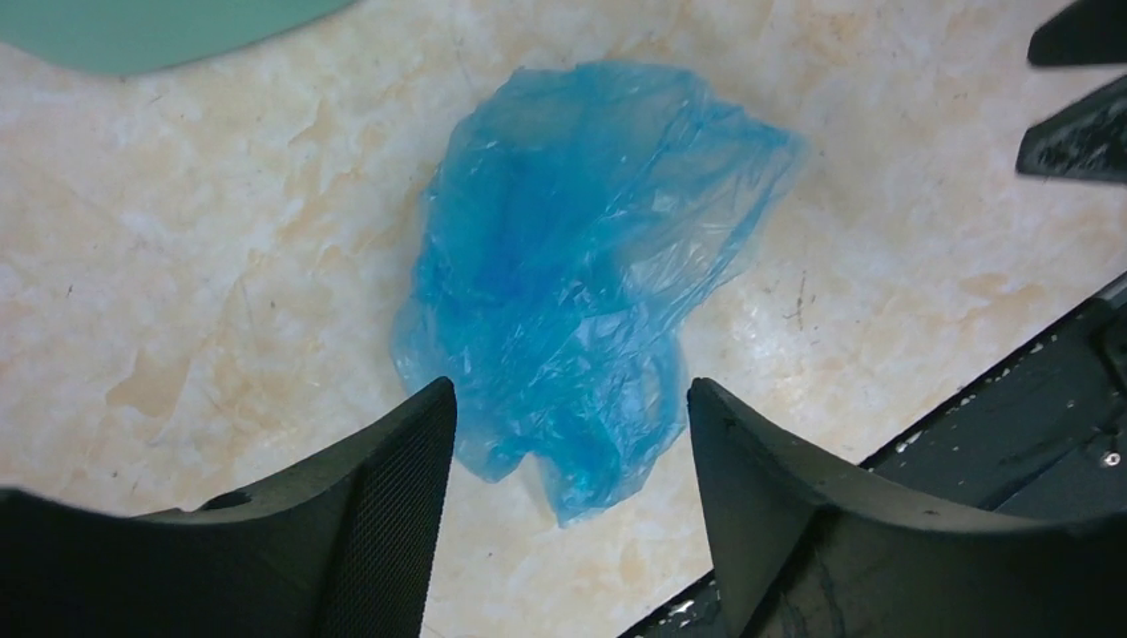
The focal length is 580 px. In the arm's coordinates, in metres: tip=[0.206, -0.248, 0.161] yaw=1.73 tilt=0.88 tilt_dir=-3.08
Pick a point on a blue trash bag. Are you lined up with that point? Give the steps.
Blue trash bag: pixel (565, 246)
Going straight down, the gripper lands at: (550, 369)
Error right in the picture ≈ 0.004 m
Error up in the picture ≈ 0.047 m
Picture right, in the arm's axes = (cos(yaw), sin(yaw)) = (cos(1.73), sin(1.73)) = (-0.159, 0.987)
Picture up, in the arm's axes = (-sin(yaw), cos(yaw)) = (-0.987, -0.159)
Move = error right × picture right + error up × picture up = 0.004 × (-0.159, 0.987) + 0.047 × (-0.987, -0.159) = (-0.047, -0.004) m
Goal = tip + move = (0.206, -0.248) + (-0.047, -0.004) = (0.159, -0.252) m
Distance to move = √((-0.047)² + (-0.004)²) = 0.047 m
Lined up (within 0.02 m)? 0.047 ≥ 0.02, so no
